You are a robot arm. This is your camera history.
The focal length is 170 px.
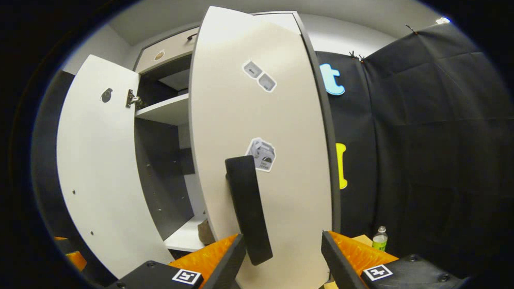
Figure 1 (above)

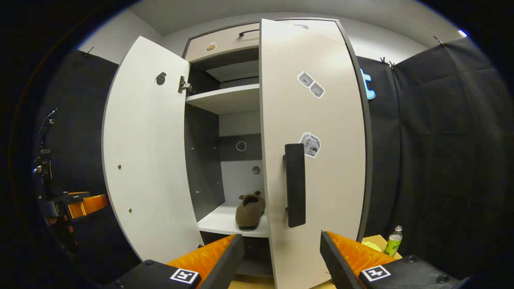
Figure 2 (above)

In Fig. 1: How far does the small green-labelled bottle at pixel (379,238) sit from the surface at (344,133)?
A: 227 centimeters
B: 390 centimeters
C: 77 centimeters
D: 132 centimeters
C
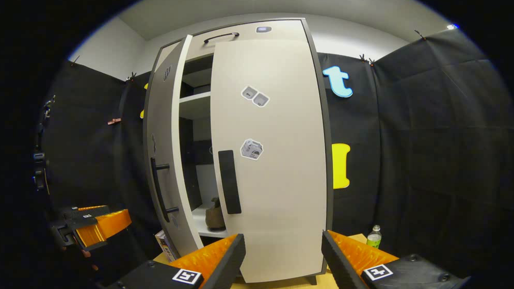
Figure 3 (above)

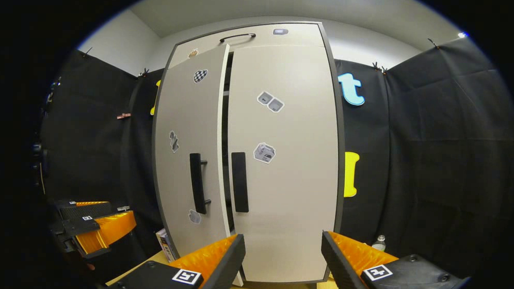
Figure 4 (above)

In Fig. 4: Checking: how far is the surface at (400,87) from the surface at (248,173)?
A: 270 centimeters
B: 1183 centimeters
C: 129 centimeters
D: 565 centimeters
C
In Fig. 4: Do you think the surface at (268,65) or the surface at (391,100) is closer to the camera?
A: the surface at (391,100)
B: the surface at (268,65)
B
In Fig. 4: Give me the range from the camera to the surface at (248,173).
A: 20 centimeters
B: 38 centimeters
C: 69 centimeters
B
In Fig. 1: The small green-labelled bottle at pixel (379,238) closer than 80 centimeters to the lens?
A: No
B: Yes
B
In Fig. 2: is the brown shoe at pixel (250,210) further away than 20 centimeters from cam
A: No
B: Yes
B
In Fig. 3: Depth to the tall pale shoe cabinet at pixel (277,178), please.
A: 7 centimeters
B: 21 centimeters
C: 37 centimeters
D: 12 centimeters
C
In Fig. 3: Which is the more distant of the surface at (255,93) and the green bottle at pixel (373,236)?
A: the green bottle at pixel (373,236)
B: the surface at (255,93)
A
